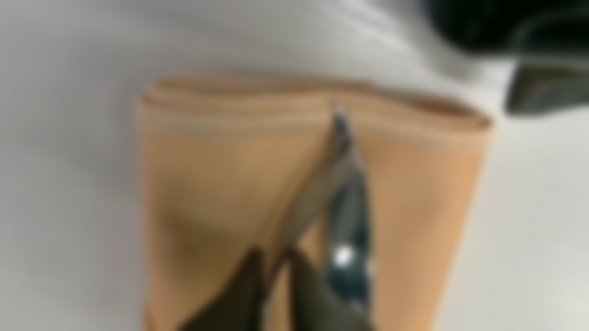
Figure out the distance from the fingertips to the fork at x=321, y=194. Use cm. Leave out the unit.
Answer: 2
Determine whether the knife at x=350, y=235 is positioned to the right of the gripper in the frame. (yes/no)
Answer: Yes.
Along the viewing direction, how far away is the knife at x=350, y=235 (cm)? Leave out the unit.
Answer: 15
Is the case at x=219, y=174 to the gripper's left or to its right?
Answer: left
